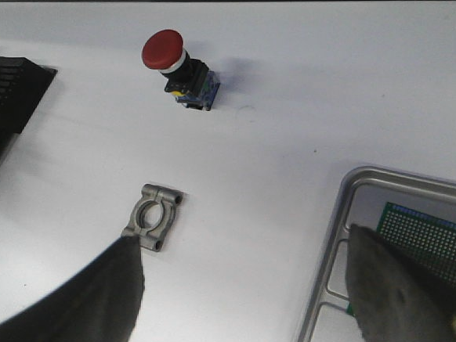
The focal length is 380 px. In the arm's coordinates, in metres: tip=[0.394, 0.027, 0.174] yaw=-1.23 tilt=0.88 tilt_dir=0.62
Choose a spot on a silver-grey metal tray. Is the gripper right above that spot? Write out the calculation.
Silver-grey metal tray: at (368, 187)
Where the gripper would land: (325, 311)
Error right in the picture ≈ 0.040 m
Error up in the picture ≈ 0.080 m
Picture right, in the arm's axes = (cos(yaw), sin(yaw)) = (cos(-1.23), sin(-1.23)) = (0.334, -0.942)
Picture up, in the arm's axes = (-sin(yaw), cos(yaw)) = (0.942, 0.334)
Move = error right × picture right + error up × picture up = 0.040 × (0.334, -0.942) + 0.080 × (0.942, 0.334) = (0.089, -0.011) m
Goal = tip + move = (0.394, 0.027) + (0.089, -0.011) = (0.483, 0.016) m
Distance to move = √(0.089² + (-0.011)²) = 0.090 m
Lined up (within 0.02 m)? 0.090 ≥ 0.02, so no
